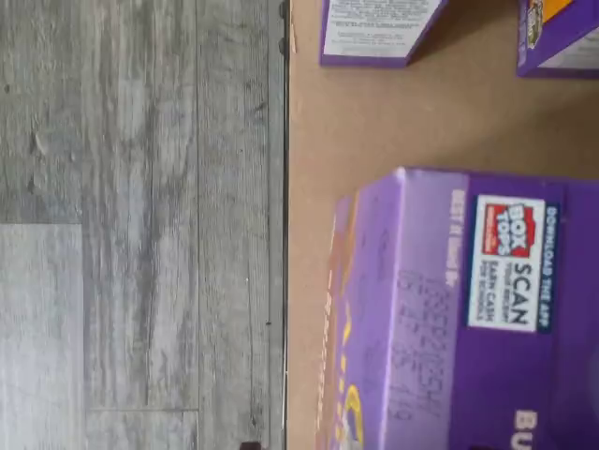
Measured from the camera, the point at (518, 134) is 30.5 cm away.
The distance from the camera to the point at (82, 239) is 37.6 cm.
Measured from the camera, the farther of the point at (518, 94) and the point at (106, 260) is the point at (106, 260).
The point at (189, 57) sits 37.4 cm from the camera.
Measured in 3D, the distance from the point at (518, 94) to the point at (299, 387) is 19.8 cm.
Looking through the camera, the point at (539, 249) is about 10.7 cm away.
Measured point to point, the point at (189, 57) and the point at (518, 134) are 21.2 cm apart.
